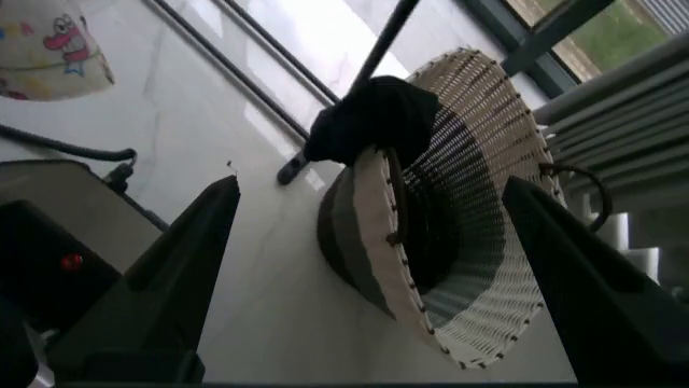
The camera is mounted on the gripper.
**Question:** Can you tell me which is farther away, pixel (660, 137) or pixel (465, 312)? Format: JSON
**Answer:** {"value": "pixel (660, 137)"}

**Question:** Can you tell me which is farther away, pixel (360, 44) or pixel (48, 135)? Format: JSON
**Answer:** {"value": "pixel (360, 44)"}

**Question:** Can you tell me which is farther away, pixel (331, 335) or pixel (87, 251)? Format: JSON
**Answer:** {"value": "pixel (331, 335)"}

